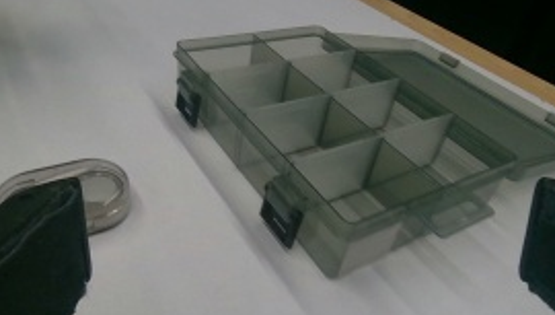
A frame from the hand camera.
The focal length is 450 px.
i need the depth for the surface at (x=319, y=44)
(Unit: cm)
38.1

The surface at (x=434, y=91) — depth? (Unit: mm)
389

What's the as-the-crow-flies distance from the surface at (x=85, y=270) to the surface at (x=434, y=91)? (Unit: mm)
359

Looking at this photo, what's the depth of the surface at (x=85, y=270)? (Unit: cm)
8.4

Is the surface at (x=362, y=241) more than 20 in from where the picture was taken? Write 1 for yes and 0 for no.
0

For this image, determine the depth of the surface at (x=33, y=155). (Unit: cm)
26.2

